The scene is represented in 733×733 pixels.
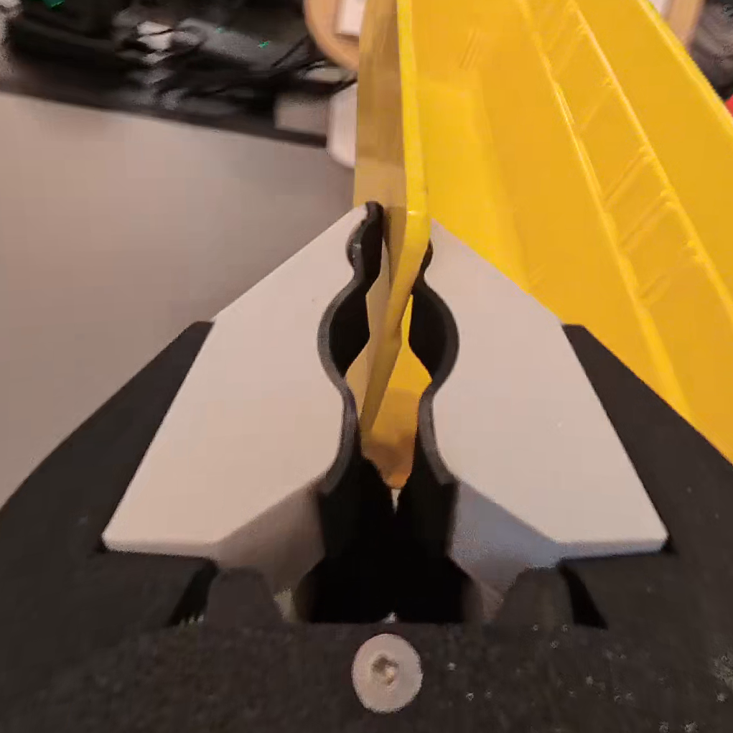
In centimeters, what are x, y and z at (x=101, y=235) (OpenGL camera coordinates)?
(-19.0, 10.0, -42.0)

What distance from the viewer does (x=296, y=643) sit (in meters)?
0.057

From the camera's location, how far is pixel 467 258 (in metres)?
0.110

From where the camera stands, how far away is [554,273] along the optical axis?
0.227 metres

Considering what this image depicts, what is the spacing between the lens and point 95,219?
1.396 feet

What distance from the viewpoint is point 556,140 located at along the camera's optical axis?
0.794ft

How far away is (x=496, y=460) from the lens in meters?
0.075

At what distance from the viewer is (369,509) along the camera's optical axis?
1.047ft

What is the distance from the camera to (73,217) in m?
0.422

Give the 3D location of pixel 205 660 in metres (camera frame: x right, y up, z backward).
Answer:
(-0.014, -0.025, -0.056)

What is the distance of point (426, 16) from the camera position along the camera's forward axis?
30.6 cm
